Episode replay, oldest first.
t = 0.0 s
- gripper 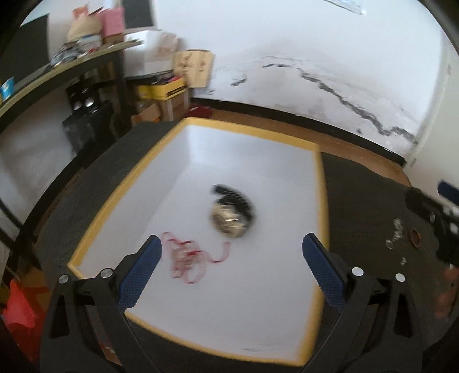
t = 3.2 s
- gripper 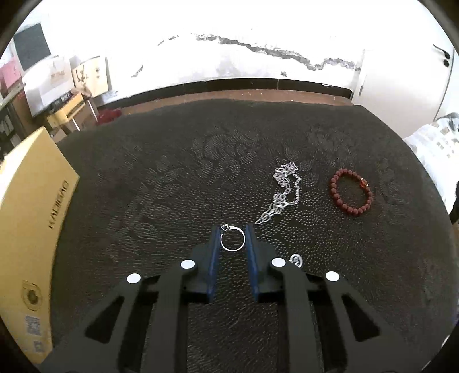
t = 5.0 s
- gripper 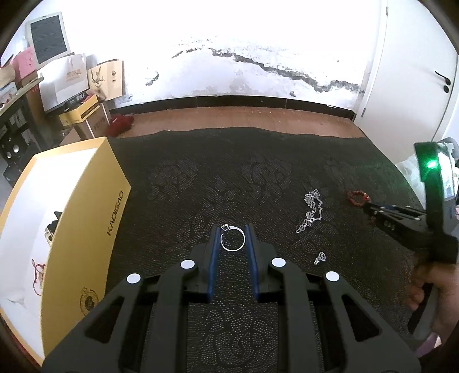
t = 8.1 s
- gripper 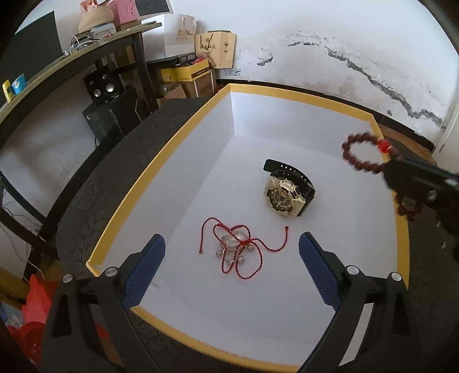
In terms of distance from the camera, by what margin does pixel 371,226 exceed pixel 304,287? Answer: The front-to-back separation from pixel 304,287 back to pixel 371,226 is 3.1 centimetres.
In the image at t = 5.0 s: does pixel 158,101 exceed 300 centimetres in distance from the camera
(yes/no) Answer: No.
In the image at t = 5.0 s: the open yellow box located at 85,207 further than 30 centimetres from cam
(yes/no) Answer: No.
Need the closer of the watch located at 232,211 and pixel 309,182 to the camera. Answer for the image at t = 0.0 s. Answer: Comparing the watch located at 232,211 and pixel 309,182, the smaller distance from the camera belongs to the watch located at 232,211.
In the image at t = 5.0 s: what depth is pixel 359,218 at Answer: The distance between the camera and pixel 359,218 comes out to 24.2 centimetres.
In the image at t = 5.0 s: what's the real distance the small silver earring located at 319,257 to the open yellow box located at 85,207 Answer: As the crow flies, the small silver earring located at 319,257 to the open yellow box located at 85,207 is 30.2 centimetres.
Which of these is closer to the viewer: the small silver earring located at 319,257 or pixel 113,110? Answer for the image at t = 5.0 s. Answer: Comparing how far the small silver earring located at 319,257 and pixel 113,110 are from the camera, the nearer is the small silver earring located at 319,257.
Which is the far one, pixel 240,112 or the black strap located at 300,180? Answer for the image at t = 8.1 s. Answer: Given pixel 240,112 and the black strap located at 300,180, the farther one from the lens is pixel 240,112.
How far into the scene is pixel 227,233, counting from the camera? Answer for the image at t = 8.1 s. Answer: The camera sees pixel 227,233 at a depth of 22.0 centimetres.
